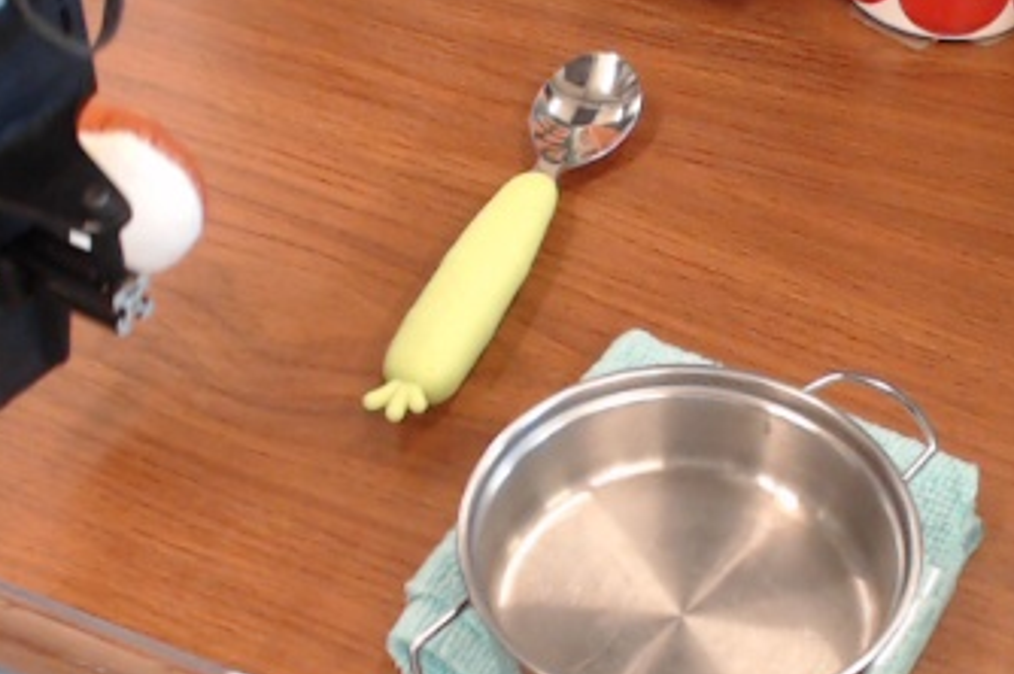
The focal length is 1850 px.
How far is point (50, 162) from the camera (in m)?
0.38
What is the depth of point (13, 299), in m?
0.39
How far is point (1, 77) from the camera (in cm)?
38.0
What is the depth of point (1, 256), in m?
0.39
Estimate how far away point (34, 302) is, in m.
0.41
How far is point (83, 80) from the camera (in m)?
0.40
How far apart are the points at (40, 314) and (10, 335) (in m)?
0.009
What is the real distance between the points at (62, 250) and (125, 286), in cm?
1.8
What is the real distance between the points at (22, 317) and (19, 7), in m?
0.07
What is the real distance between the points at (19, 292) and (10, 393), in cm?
2.7
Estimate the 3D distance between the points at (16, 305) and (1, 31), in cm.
5.9
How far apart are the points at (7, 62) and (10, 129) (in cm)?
1.5
